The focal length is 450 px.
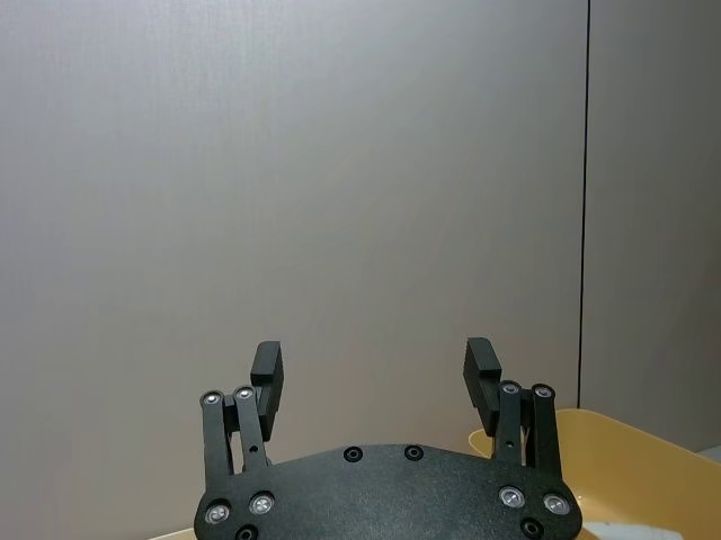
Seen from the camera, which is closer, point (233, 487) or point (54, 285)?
point (233, 487)

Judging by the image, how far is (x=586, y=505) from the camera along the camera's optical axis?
1.831 ft

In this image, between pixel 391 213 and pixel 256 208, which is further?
pixel 391 213

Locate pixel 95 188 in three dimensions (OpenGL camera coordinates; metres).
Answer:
(-0.217, 0.069, -0.361)

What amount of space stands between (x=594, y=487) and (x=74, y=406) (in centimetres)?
60.3

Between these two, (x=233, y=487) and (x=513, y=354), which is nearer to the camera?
(x=233, y=487)

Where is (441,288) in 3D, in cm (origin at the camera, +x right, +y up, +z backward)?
(9.1, -1.9, -49.7)

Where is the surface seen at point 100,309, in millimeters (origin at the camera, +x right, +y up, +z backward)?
(-219, -32, -373)

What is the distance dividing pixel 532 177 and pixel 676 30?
30.0 centimetres

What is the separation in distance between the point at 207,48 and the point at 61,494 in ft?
1.327

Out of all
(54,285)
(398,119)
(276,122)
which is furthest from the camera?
(398,119)

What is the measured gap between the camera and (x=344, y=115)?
0.434 m

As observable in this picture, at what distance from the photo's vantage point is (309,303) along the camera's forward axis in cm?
44.1

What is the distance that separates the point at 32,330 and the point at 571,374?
0.600m

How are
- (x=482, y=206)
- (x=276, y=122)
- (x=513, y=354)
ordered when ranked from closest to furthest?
1. (x=276, y=122)
2. (x=482, y=206)
3. (x=513, y=354)

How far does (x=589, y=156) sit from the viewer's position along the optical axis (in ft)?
1.826

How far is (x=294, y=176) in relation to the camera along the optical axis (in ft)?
1.385

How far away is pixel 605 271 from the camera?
58.9 cm

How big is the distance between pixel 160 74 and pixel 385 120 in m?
0.211

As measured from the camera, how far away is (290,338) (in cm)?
43.7

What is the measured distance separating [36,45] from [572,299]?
61.2 cm

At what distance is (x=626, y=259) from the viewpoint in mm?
600

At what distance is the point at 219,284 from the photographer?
0.407m
